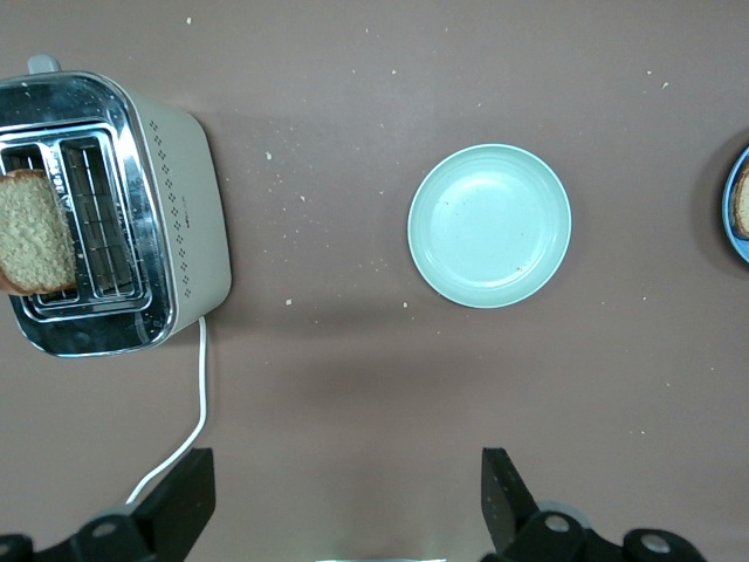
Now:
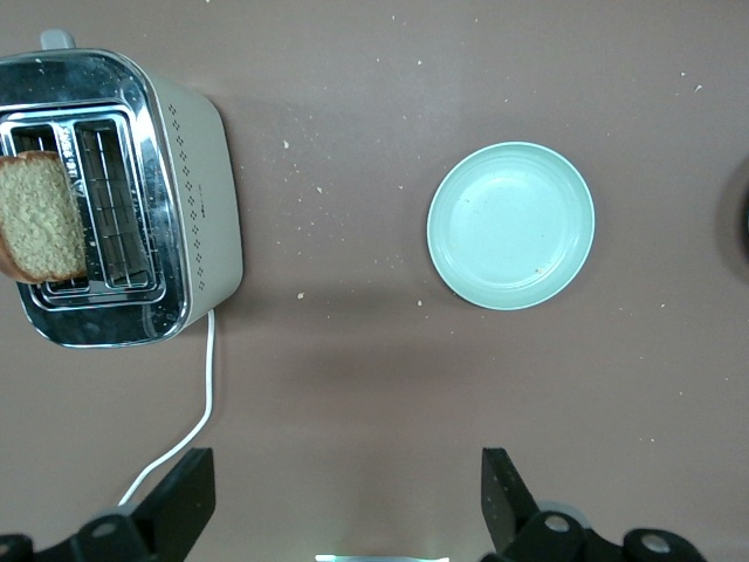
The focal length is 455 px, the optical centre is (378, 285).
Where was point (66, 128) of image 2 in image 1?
[52, 146]
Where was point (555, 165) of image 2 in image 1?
[530, 165]
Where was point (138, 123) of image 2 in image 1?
[121, 139]
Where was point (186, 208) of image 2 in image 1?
[169, 219]
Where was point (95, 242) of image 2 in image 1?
[83, 254]
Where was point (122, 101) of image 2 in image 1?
[104, 119]
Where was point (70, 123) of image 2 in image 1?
[56, 142]
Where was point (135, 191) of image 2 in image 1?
[119, 204]
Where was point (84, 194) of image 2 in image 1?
[71, 209]
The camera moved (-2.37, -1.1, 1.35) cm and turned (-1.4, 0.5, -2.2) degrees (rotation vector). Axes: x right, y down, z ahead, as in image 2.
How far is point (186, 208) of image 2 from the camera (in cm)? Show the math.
Same point in image 1: (169, 219)
Lens distortion: small
Without the rotation = (169, 219) rotated by (1.4, -0.5, 2.2) degrees = (166, 199)
Parallax in x = 166 − 186 = -20 px
Pixels from centre = 166 − 378 = -212 px
Depth = (focal length × move right − pixels from centre × move ahead) ÷ parallax = (455 × (-2.37) − (-212) × 1.35) ÷ (-20) = (-1078.35 − (-286.2)) ÷ (-20) = -792.15 ÷ (-20) = 39.6 cm
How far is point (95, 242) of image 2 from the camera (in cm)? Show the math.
Same point in image 1: (83, 254)
Lens distortion: small
Without the rotation = (83, 254) rotated by (1.4, -0.5, 2.2) degrees = (78, 231)
Parallax in x = 78 − 95 = -17 px
Pixels from centre = 78 − 378 = -300 px
Depth = (focal length × move right − pixels from centre × move ahead) ÷ parallax = (455 × (-2.37) − (-300) × 1.35) ÷ (-17) = (-1078.35 − (-405)) ÷ (-17) = -673.35 ÷ (-17) = 39.6 cm
